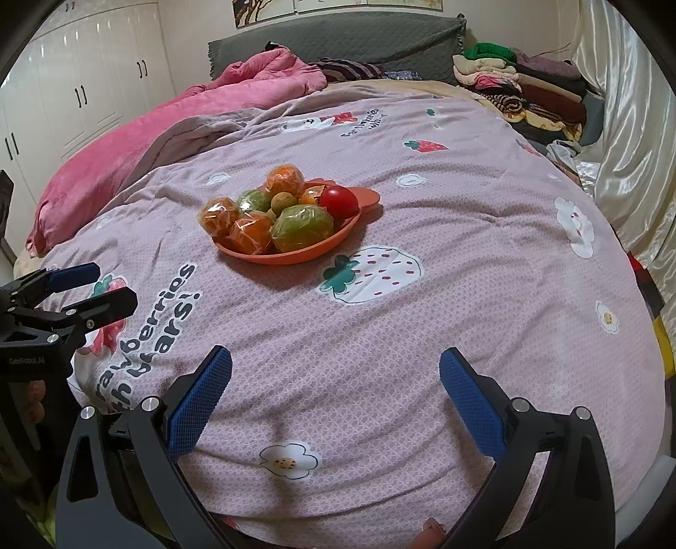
What's the camera's distance to point (336, 60)? Answer: 51.2 inches
please estimate depth for point (140, 207) Answer: 13.4 inches
What's the distance from my viewpoint to point (483, 428)? Answer: 2.6 inches
How far is point (224, 74) from me, looking through this camera? Answer: 41.3 inches
Which is the more faraway one, point (417, 156) or point (529, 254)? Answer: point (417, 156)
